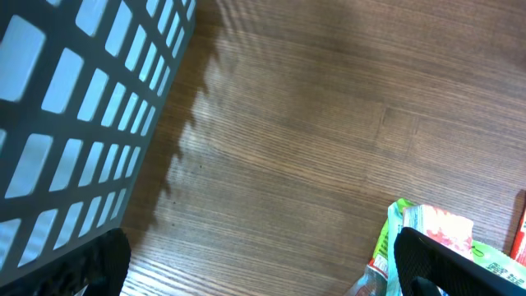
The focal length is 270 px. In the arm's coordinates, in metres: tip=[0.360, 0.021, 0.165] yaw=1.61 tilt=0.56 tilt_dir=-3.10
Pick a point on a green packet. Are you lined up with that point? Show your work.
Green packet: pixel (490, 258)
Where the gripper would land: (262, 200)
Offset right in the picture ≈ 0.217 m
Offset up in the picture ≈ -0.053 m
Picture right, in the arm's axes = (cos(yaw), sin(yaw)) = (cos(1.61), sin(1.61)) = (-0.039, 0.999)
Picture up, in the arm's axes = (-sin(yaw), cos(yaw)) = (-0.999, -0.039)
Move = offset right × picture right + offset up × picture up = 0.217 × (-0.039, 0.999) + (-0.053) × (-0.999, -0.039) = (0.044, 0.219) m
New position = tip + move = (0.360, 0.021) + (0.044, 0.219) = (0.404, 0.240) m
Distance to move = √(0.044² + 0.219²) = 0.223 m
Lined up (within 0.02 m)? 0.223 ≥ 0.02, so no
